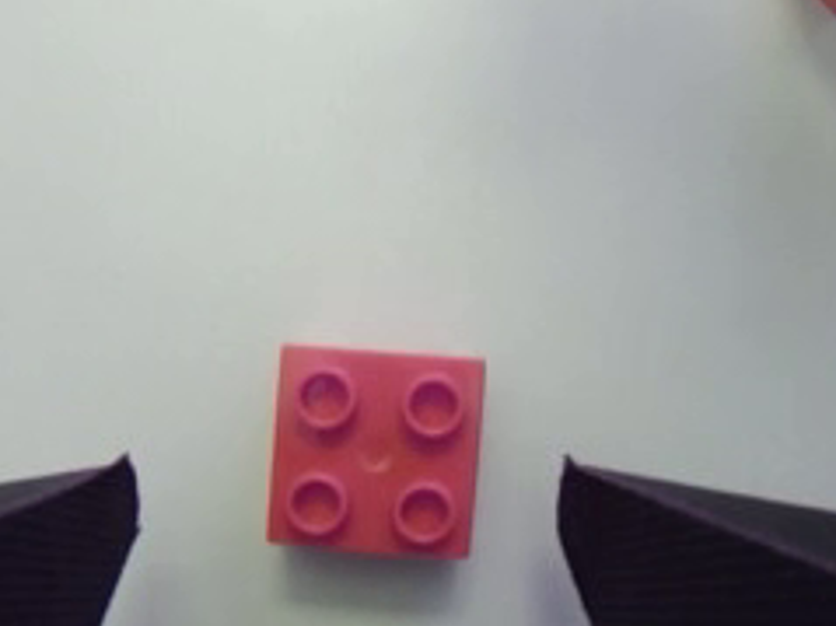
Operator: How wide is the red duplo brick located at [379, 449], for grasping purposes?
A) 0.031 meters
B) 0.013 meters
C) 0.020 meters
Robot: A) 0.031 meters
